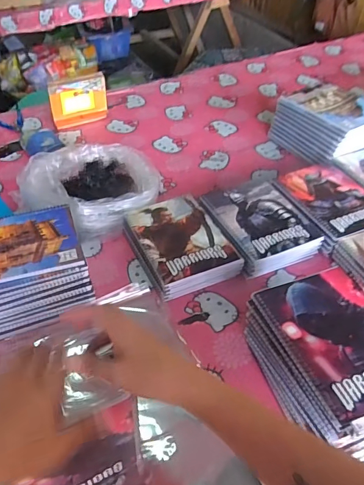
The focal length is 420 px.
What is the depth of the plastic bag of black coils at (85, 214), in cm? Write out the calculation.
Endpoints: (18, 207), (161, 176)
Physical span ~ 32.0 cm
Span in the image = sqrt((161 - 18)**2 + (207 - 176)**2) = 146 px
Distance = focal length * physical span / span in the image = 420 * 32.0 / 146 = 92.1 cm
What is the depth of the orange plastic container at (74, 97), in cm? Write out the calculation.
Endpoints: (49, 107), (106, 93)
Physical span ~ 16.3 cm
Span in the image = sqrt((106 - 49)**2 + (107 - 93)**2) = 59 px
Distance = focal length * physical span / span in the image = 420 * 16.3 / 59 = 116.0 cm
